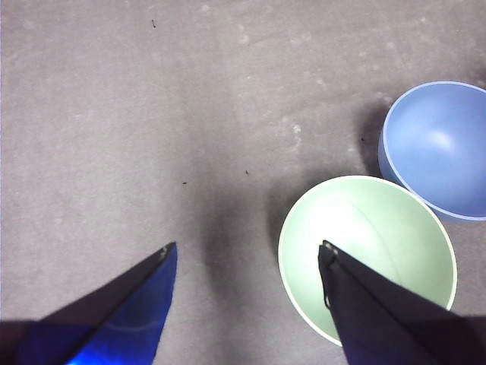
How far would the fingers have to move in a straight line to touch the green bowl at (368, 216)?
1. 25.4 cm 2. 49.3 cm
Answer: 1
